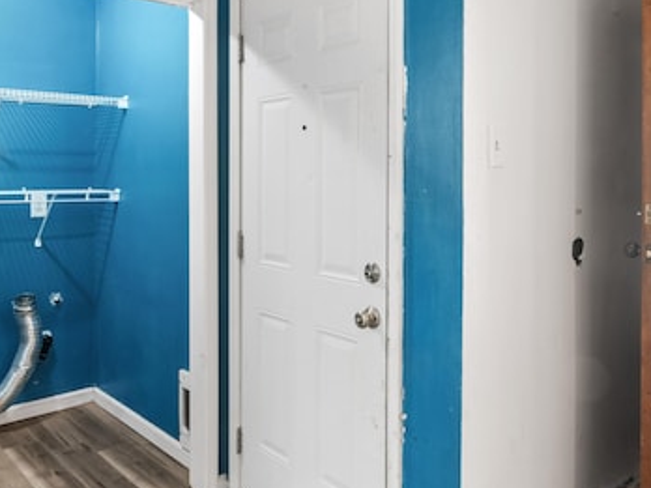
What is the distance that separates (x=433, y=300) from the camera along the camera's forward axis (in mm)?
1846

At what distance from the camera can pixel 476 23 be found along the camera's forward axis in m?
1.76

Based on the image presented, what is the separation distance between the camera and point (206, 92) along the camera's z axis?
8.12 ft

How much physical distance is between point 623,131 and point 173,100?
198 cm

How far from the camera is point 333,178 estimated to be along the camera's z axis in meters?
2.09

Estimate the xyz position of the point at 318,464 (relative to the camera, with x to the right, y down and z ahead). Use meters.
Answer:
(-0.03, 0.76, 2.22)

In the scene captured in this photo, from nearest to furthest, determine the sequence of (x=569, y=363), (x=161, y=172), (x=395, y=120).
1. (x=395, y=120)
2. (x=569, y=363)
3. (x=161, y=172)

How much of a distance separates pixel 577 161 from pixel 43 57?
9.15 ft

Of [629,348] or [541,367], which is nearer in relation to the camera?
[541,367]

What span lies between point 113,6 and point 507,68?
7.95 feet

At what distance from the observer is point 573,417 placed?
7.60 ft

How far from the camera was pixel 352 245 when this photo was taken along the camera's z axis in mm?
2048

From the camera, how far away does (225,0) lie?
2489 millimetres

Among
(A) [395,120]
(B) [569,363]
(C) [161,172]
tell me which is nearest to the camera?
(A) [395,120]

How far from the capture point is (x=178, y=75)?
2.90 meters

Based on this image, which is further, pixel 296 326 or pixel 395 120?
pixel 296 326

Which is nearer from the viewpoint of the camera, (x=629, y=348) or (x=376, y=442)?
(x=376, y=442)

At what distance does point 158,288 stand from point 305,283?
1156 mm

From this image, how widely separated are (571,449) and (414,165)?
1.21m

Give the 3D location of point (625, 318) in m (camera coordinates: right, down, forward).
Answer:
(1.17, 0.29, 2.59)

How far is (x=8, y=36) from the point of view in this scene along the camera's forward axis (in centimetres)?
314

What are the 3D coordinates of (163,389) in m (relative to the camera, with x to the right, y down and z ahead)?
(-0.81, 0.72, 3.07)

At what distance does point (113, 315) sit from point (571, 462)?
2396mm
